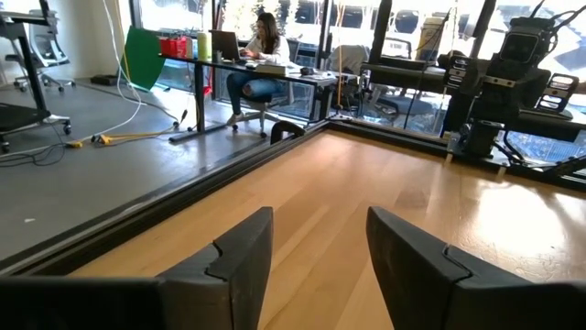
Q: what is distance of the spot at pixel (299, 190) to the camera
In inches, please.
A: Around 18.8 inches.
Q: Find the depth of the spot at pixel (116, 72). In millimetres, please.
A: Around 5083 millimetres.
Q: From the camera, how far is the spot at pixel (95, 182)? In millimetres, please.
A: Around 2212 millimetres.
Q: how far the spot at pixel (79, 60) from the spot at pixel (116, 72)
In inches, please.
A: Around 21.5 inches.
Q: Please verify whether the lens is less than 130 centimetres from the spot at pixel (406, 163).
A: Yes.
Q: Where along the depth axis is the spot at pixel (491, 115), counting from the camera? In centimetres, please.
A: Around 61.9 centimetres.
